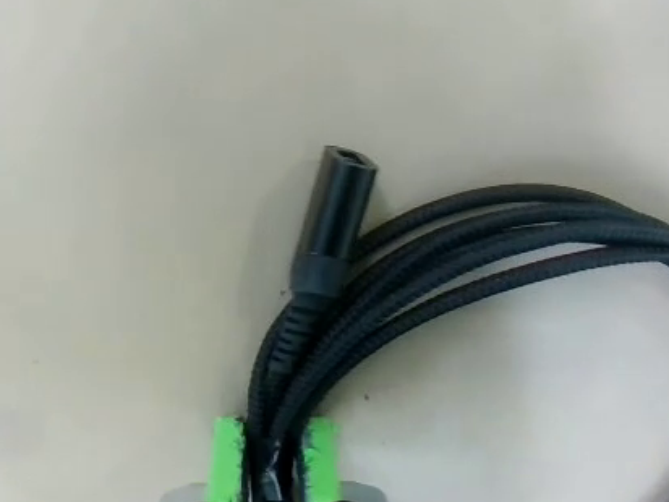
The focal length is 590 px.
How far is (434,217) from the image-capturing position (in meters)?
0.139

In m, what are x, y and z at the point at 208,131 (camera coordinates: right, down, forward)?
(-0.029, -0.028, 0.134)

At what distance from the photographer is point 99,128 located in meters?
0.133

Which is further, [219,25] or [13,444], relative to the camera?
[13,444]

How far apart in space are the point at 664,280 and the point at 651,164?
0.034 meters

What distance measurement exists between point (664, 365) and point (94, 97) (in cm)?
17.5

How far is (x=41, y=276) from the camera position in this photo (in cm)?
14.3

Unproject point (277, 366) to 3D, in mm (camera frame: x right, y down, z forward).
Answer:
(-14, 29, 143)

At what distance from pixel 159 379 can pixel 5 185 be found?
68mm

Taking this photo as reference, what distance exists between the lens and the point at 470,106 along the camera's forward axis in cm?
13.4

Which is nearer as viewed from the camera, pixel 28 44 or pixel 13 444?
pixel 28 44

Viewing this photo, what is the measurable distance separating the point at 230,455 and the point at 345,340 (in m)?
0.039

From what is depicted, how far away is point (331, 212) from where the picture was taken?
0.130 metres

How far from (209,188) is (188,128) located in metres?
0.015

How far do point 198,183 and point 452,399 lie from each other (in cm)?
8.9

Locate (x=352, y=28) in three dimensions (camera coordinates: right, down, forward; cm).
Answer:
(0.5, -5.1, 12.8)

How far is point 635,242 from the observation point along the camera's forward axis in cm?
13.3

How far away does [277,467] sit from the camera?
5.84 inches

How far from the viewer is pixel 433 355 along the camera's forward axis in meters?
0.153

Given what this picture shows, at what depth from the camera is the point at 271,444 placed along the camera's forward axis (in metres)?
0.146

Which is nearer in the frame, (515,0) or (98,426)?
(515,0)
